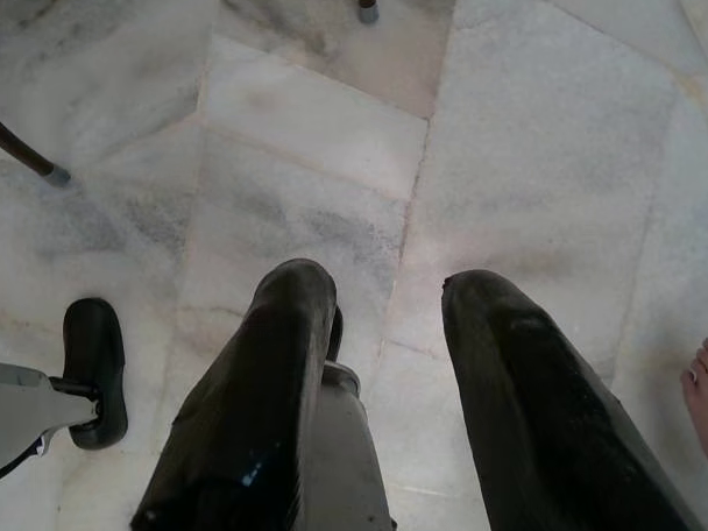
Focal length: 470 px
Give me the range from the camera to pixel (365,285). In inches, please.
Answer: 26.2 inches.
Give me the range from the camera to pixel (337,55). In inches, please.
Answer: 26.0 inches.
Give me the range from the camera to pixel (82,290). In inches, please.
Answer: 26.0 inches.
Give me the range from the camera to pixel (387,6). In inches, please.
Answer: 26.0 inches.
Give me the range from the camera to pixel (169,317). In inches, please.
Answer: 26.0 inches.
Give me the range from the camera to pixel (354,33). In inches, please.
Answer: 26.0 inches.
